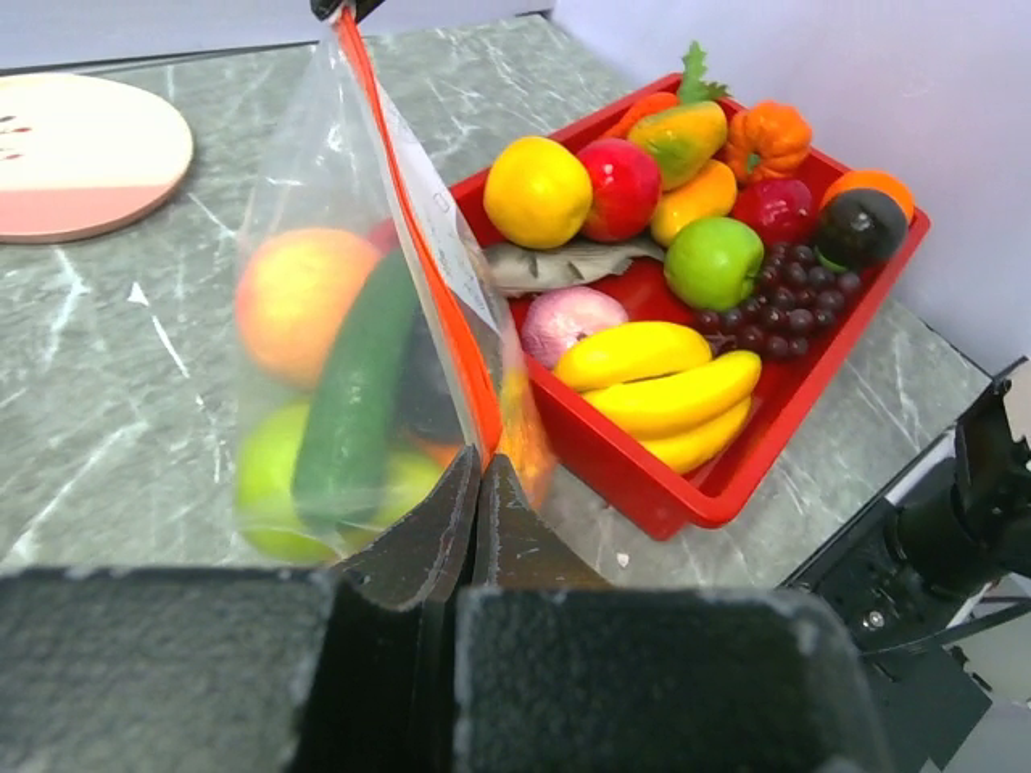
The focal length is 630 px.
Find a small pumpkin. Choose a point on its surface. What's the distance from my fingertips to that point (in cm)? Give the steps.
Where the fingertips would meet: at (488, 465), depth ~ 14.9 cm
Small pumpkin: at (767, 136), depth ~ 57.2 cm
Forward = object depth - fingertip depth = 57.2 - 14.9 = 42.3 cm
Right of the fingertips ~ 23.8 cm
Down from the fingertips ~ -25.0 cm
Total distance = sqrt(forward**2 + right**2 + down**2) = sqrt(42.3**2 + 23.8**2 + (-25.0)**2) = 54.6 cm
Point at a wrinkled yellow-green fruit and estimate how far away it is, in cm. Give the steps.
Pixel: (682, 137)
Edge pixels: (665, 110), (703, 165)
Apparent span = sqrt((703 - 665)**2 + (165 - 110)**2) = 67 px
Real span ~ 5.6 cm
Distance = focal length * real span / apparent span = 630 * 5.6 / 67 = 52.7 cm
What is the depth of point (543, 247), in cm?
47.5
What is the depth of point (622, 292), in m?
0.536
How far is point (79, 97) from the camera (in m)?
0.544
